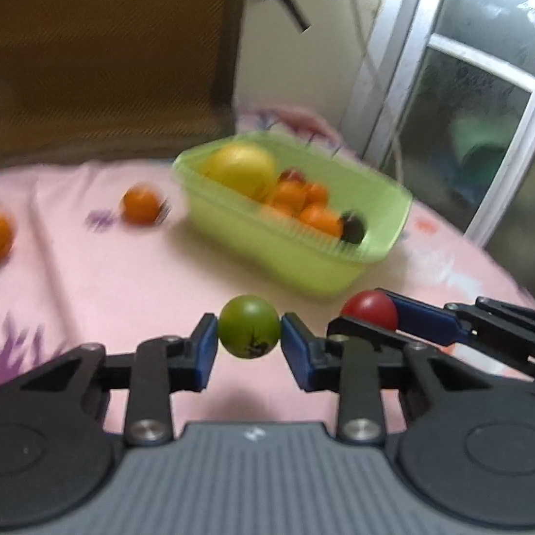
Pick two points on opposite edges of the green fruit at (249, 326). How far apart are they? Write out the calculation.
Actual size ≈ 2.6 cm
Edge pixels: (249, 295), (249, 358)
Size in the image = 358 - 295 = 63 px
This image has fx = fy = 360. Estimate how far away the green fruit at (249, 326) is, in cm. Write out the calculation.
Distance from the camera = focal length * actual size / size in the image = 360 * 2.6 / 63 = 14.9 cm
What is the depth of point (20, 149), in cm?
31.8
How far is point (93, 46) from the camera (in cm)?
33.3
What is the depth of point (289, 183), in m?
0.323
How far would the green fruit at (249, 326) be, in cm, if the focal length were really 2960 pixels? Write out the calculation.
Distance from the camera = focal length * actual size / size in the image = 2960 * 2.6 / 63 = 122.2 cm
